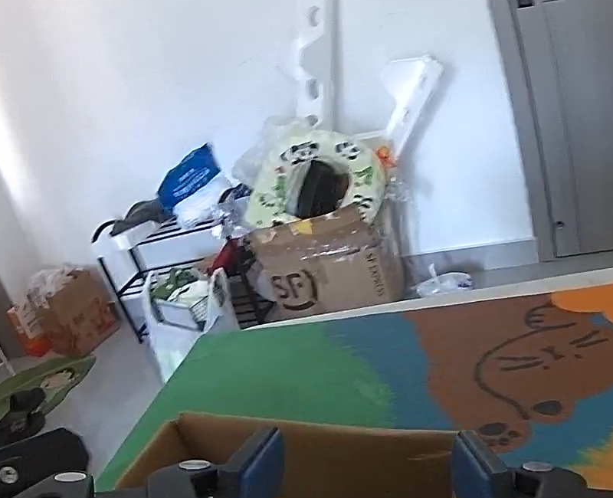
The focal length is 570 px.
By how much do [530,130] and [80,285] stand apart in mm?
1941

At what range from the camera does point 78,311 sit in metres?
2.402

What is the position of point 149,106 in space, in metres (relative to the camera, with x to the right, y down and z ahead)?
(-0.599, -0.543, 2.080)

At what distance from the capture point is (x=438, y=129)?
181.2cm

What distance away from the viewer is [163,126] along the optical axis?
209.9 cm

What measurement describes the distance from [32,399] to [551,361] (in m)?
2.247

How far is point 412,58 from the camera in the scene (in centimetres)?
170.0

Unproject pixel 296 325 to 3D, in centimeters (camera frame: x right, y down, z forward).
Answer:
(-0.9, 7.2, 54.5)

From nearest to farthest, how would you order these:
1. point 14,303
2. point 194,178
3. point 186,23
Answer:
1. point 186,23
2. point 194,178
3. point 14,303

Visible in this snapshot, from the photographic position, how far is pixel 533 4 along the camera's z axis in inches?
60.97

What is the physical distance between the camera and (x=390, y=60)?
1.755 m

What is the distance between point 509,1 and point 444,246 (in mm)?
872

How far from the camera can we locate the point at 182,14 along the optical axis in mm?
1880

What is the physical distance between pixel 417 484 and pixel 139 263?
2.253 metres

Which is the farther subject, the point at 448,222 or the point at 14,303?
the point at 14,303

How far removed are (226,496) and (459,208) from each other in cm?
189.8

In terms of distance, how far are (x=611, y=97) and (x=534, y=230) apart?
0.535 m

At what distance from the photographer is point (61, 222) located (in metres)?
2.469

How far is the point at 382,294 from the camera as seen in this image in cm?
179.2

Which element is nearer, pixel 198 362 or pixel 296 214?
pixel 198 362

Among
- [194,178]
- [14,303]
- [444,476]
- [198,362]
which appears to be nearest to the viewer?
[444,476]

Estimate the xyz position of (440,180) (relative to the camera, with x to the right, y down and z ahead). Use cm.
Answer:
(44.3, -23.4, 188.3)

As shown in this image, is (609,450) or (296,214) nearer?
(609,450)
